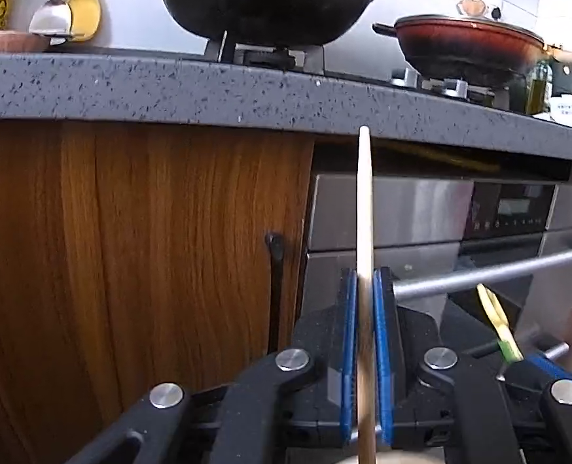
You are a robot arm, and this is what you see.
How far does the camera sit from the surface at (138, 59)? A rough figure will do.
About 247mm.
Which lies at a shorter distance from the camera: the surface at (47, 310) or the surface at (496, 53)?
The surface at (47, 310).
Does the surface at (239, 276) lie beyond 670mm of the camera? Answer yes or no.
No.
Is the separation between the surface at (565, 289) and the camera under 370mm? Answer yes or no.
No.
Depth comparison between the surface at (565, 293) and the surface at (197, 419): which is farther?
The surface at (565, 293).
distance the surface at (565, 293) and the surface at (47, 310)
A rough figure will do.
About 784mm.
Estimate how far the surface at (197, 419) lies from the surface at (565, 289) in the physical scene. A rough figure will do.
About 748mm.
